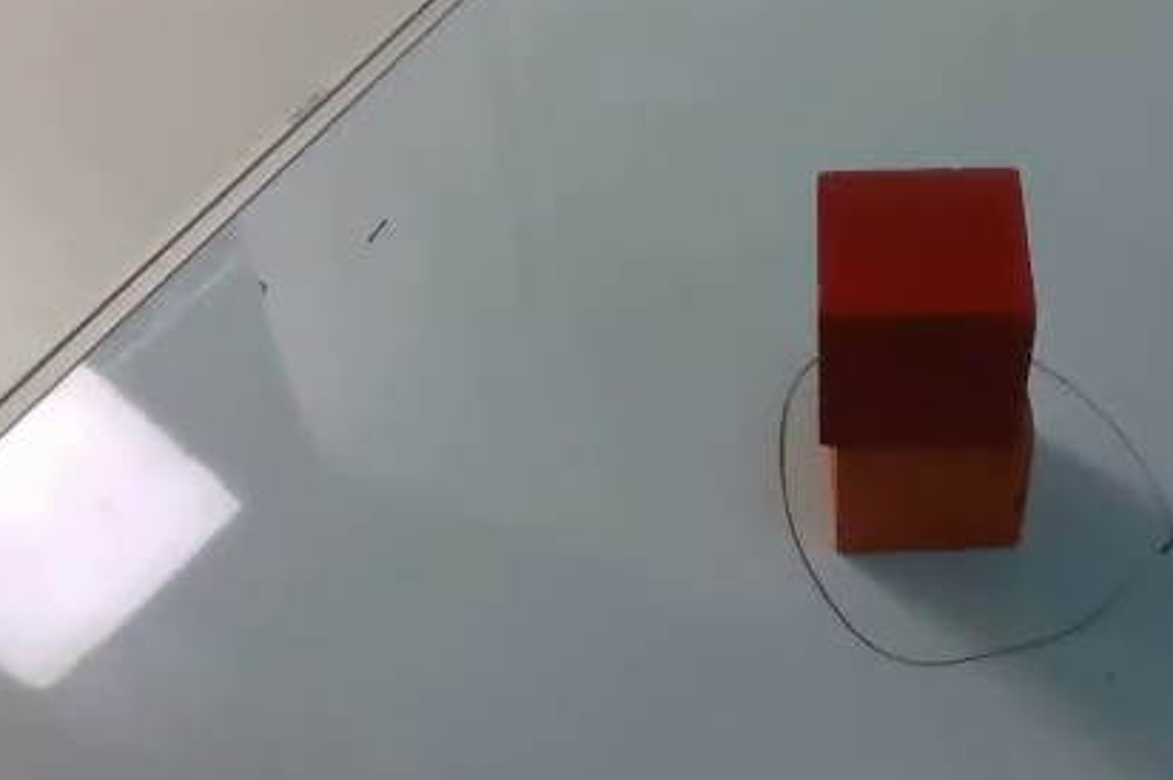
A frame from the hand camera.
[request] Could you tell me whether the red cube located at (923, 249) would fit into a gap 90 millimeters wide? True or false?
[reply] True.
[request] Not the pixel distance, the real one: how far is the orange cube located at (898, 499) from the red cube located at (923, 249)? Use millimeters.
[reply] 73 millimeters or so.
